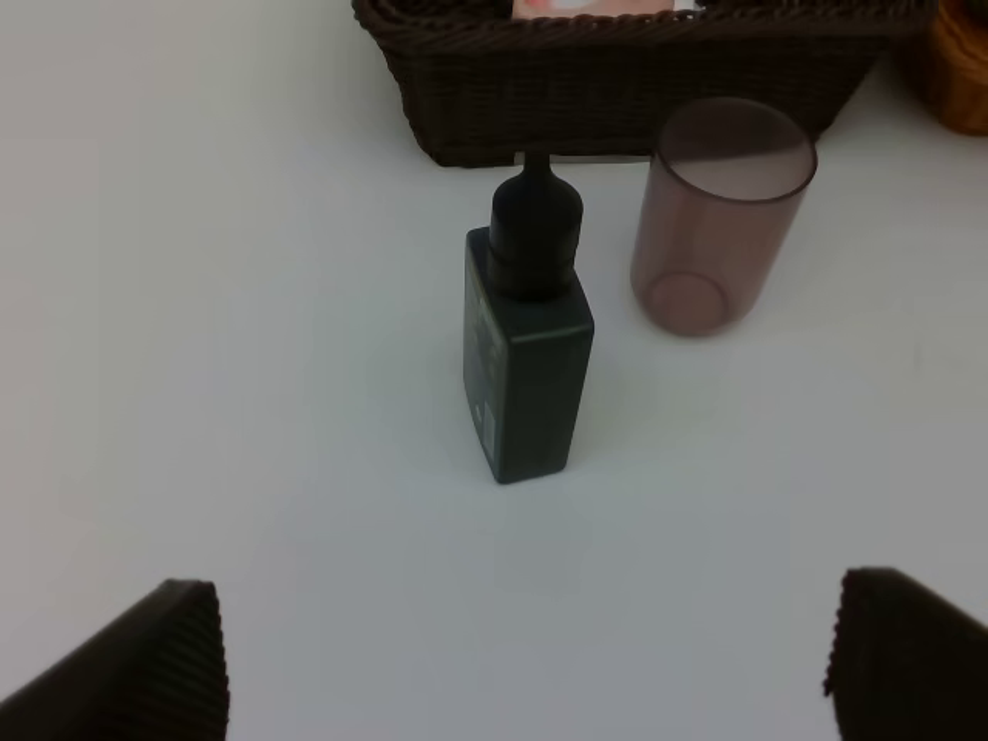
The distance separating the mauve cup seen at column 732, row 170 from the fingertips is 32.9 centimeters.
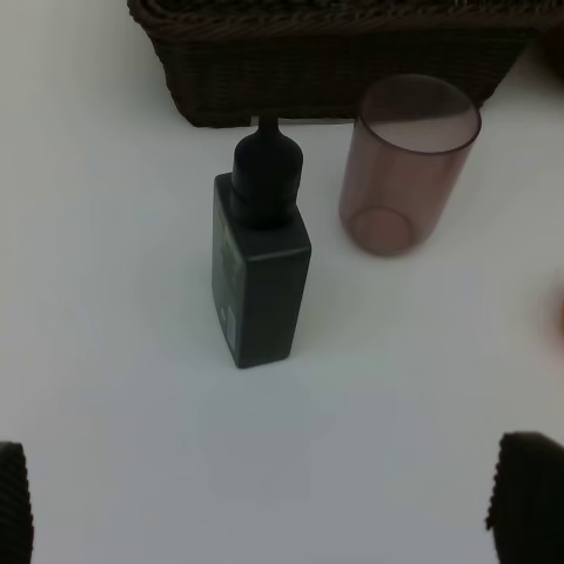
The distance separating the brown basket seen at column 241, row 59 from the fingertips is 38.5 centimeters.
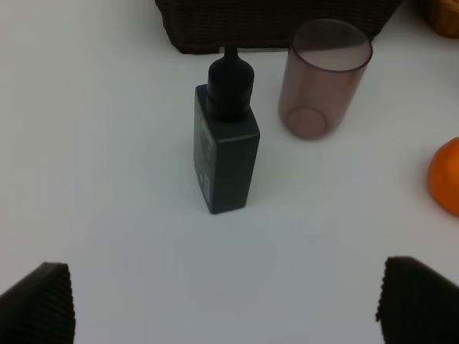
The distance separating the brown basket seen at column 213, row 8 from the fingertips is 38.5 centimeters.
